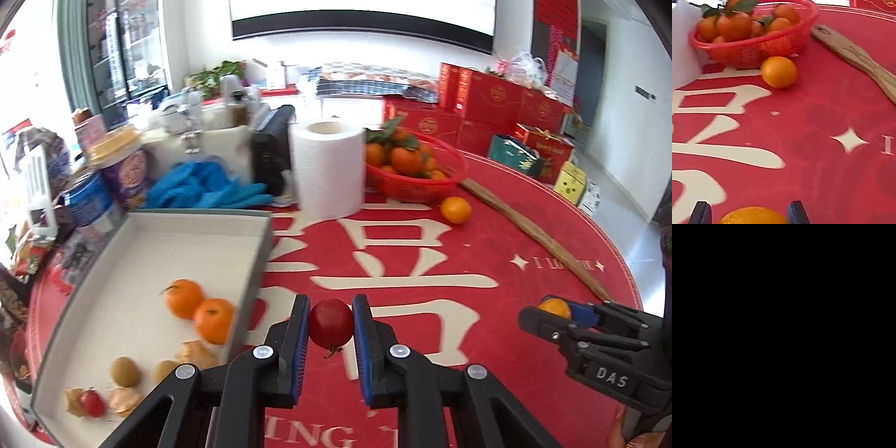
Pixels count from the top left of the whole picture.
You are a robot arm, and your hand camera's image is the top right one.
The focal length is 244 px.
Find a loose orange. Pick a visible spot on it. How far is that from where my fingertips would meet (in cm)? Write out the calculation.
Where the fingertips would meet: pixel (750, 212), depth: about 12.9 cm
Loose orange: pixel (779, 72), depth: about 22.7 cm
Ahead = object depth - fingertip depth = 22.7 - 12.9 = 9.8 cm
Right of the fingertips: about 2.8 cm
Down from the fingertips: about -10.7 cm
Distance = sqrt(ahead^2 + right^2 + down^2) = sqrt(9.8^2 + 2.8^2 + (-10.7)^2) = 14.8 cm
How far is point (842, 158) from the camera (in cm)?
17.5
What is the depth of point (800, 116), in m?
0.22
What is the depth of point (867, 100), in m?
0.21
